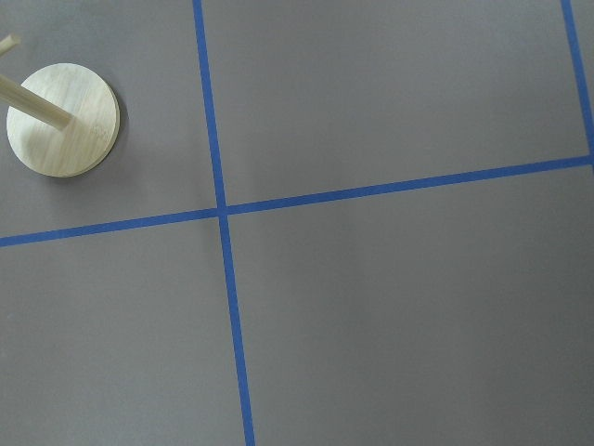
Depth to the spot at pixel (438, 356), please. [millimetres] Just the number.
448

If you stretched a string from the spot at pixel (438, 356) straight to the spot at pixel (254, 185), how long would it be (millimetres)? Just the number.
265

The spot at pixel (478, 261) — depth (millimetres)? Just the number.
452

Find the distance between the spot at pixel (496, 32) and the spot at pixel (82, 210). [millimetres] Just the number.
495

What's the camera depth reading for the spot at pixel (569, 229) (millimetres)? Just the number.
448

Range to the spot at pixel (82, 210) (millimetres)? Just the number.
482

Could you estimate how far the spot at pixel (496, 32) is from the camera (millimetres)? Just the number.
466

